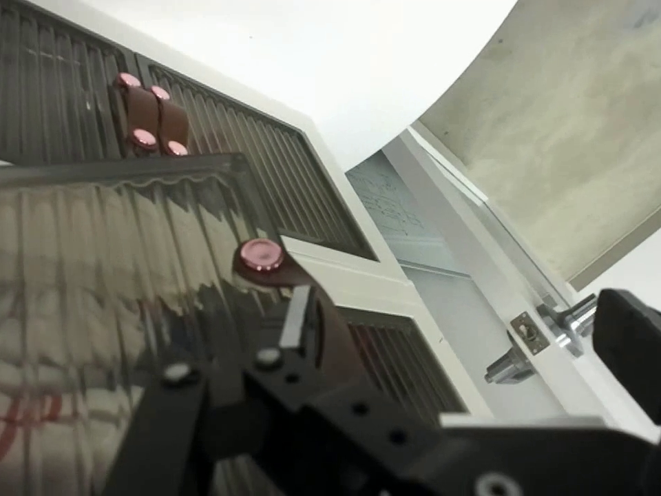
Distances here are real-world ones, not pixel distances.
- distance the spot at pixel 454,379 to the spot at pixel 298,255: 15.1 centimeters
- depth gap the spot at pixel 298,255 vs the spot at pixel 590,439: 29.2 centimeters
- farther from lens, the spot at pixel 551,249 or the spot at pixel 375,278: the spot at pixel 551,249
- the spot at pixel 454,379 z distance from camera: 37.8 centimeters
- the spot at pixel 597,208 z distance from camera: 262.2 centimeters
- the spot at pixel 396,355 distance from viewpoint: 36.8 centimeters
- point-to-point distance the spot at pixel 597,208–the spot at pixel 590,439: 289.6 centimeters
